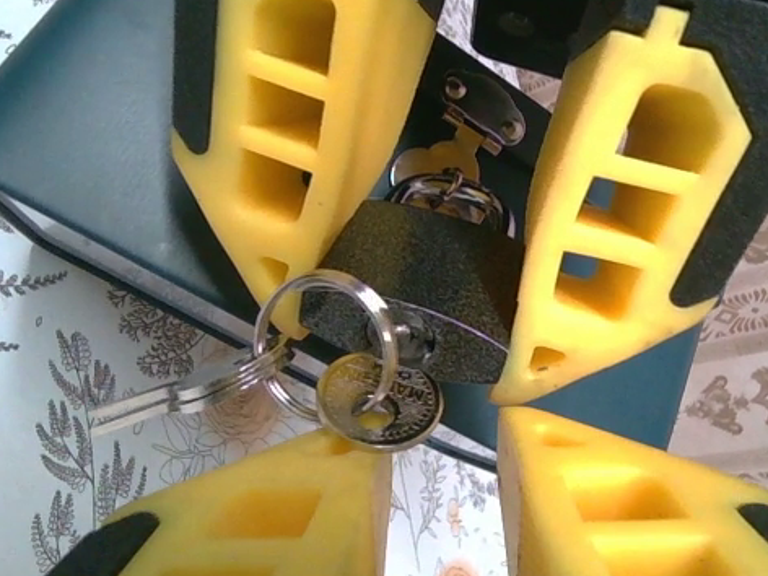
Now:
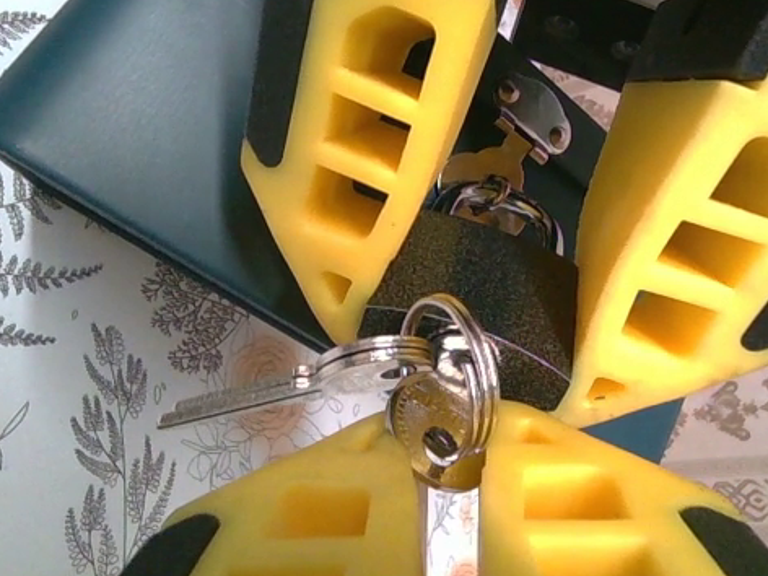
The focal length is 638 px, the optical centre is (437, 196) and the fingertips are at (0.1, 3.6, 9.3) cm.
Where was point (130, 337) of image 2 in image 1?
[97, 343]
